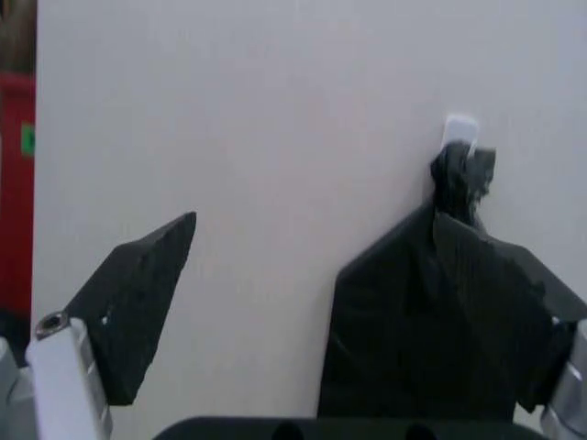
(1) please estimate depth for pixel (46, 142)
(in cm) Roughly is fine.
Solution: 39 cm
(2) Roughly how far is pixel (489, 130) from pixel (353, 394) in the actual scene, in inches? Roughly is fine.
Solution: 14 in
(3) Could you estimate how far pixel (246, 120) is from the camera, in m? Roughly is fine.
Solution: 0.41 m
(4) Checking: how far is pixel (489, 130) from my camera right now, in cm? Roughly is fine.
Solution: 43 cm
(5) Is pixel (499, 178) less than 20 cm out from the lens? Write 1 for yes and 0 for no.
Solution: 0
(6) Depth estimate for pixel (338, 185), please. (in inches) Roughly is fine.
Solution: 17 in
